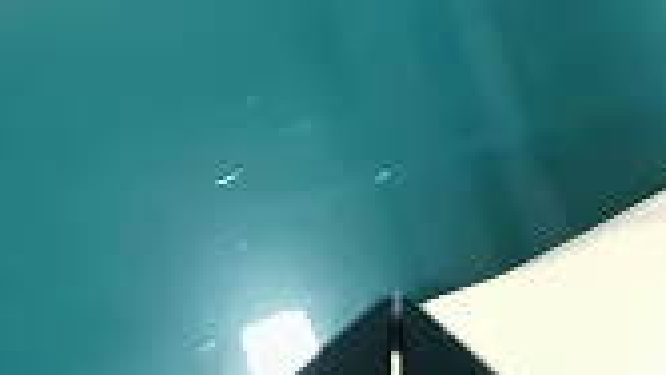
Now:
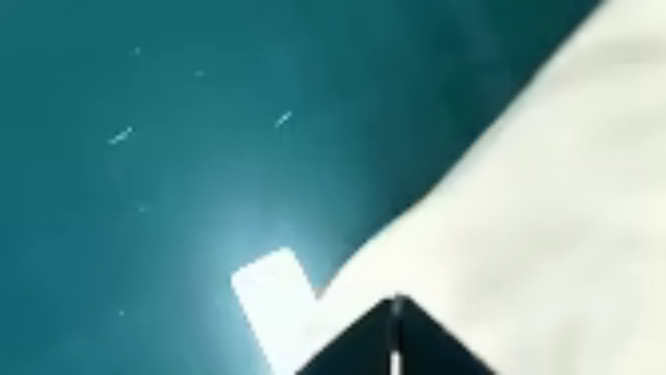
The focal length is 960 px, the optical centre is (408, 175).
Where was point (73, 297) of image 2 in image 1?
[171, 322]
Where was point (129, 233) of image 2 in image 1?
[230, 267]
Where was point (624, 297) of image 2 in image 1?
out of view
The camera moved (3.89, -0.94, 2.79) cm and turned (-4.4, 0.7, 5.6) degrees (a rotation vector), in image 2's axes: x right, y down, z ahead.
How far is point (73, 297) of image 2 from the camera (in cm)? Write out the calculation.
In image 1: (171, 322)
Lens distortion: small
With the camera's turn undone = (171, 322) rotated by (4.4, -0.7, -5.6) degrees = (173, 270)
Parallax in x = 173 - 73 = 100 px
Pixels from centre = 173 - 408 = -235 px
Depth = (focal length * move right - pixels from centre * move ahead) / parallax = (960 * 3.89 - (-235) * 2.79) / 100 = (3734.4 - (-655.65)) / 100 = 4390.05 / 100 = 43.9 cm
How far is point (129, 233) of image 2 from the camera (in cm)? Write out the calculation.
In image 1: (230, 267)
Lens distortion: small
With the camera's turn undone = (230, 267) rotated by (4.4, -0.7, -5.6) degrees = (225, 211)
Parallax in x = 225 - 129 = 96 px
Pixels from centre = 225 - 408 = -183 px
Depth = (focal length * move right - pixels from centre * move ahead) / parallax = (960 * 3.89 - (-183) * 2.79) / 96 = (3734.4 - (-510.57)) / 96 = 4244.97 / 96 = 44.2 cm
